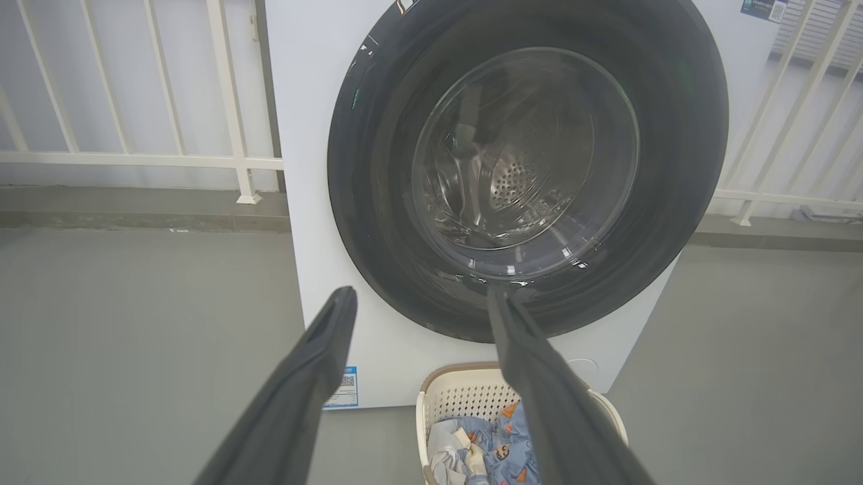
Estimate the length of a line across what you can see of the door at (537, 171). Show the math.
Physical size ≈ 46.0 cm
Edges: (328, 171), (719, 171)
Size in the image = 719 − 328 = 391 px
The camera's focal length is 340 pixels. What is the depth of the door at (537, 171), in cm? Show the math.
Distance = focal length × physical size / size in the image = 340 × 46.0 / 391 = 40.0 cm
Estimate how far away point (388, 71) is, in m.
0.322
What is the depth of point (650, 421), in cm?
63.3
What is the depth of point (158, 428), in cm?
54.5
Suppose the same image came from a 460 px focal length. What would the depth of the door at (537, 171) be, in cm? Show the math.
Distance = focal length × physical size / size in the image = 460 × 46.0 / 391 = 54.1 cm
